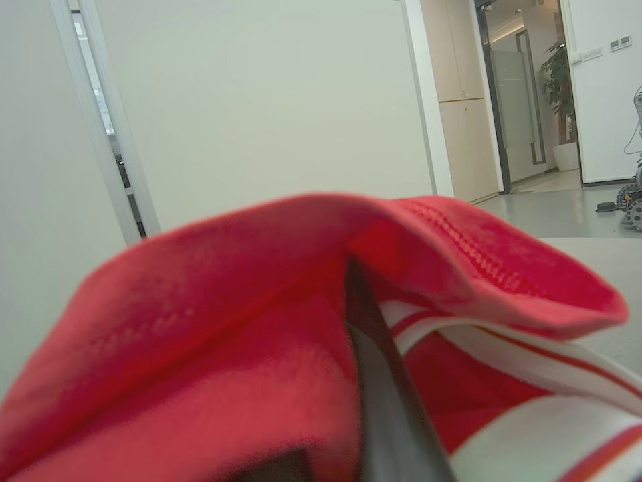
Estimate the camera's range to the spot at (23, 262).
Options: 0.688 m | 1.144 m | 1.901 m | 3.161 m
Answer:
0.688 m
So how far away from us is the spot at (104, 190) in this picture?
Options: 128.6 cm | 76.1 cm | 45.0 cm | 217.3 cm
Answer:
76.1 cm
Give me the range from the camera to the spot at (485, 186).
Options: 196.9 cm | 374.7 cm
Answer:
374.7 cm
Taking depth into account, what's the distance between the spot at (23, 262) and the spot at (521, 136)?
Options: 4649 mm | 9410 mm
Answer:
4649 mm
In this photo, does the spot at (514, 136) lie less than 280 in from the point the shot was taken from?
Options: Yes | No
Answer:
Yes
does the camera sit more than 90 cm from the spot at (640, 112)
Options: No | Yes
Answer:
Yes
